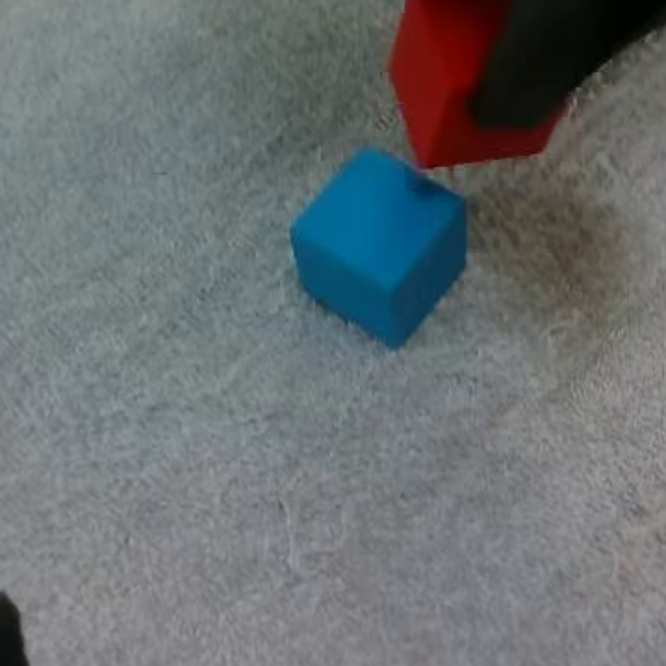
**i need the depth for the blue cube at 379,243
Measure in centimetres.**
35.0 centimetres

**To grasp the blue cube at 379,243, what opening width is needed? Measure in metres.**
0.054 metres

